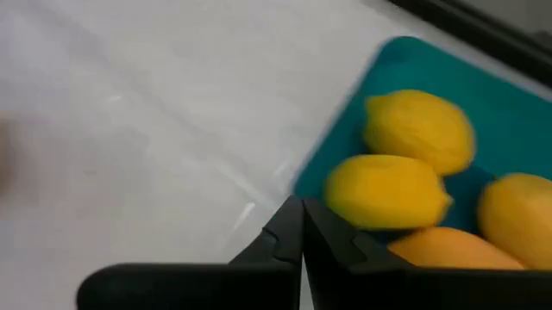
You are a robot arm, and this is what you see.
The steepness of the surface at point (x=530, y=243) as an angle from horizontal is 54 deg.
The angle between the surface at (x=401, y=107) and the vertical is 71 deg.
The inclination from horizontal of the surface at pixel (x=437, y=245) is 29 deg.
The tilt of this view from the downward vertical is 20 deg.
